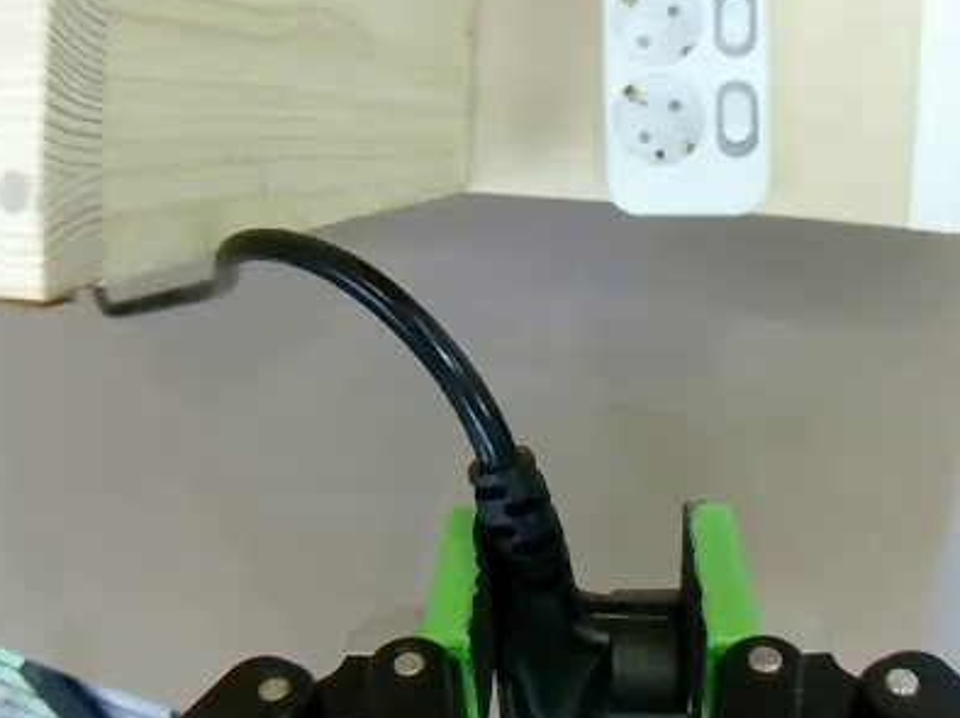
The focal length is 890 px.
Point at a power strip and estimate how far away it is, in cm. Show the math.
Location: (685, 54)
Edge pixels: (602, 12), (765, 8)
Apparent size = √((765 − 602)² + (12 − 8)²) = 163 px
Physical size ≈ 6.9 cm
Depth = focal length × physical size / apparent size = 890 × 6.9 / 163 = 37.7 cm
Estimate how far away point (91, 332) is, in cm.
52.8
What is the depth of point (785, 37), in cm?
38.5
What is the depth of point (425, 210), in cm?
48.0
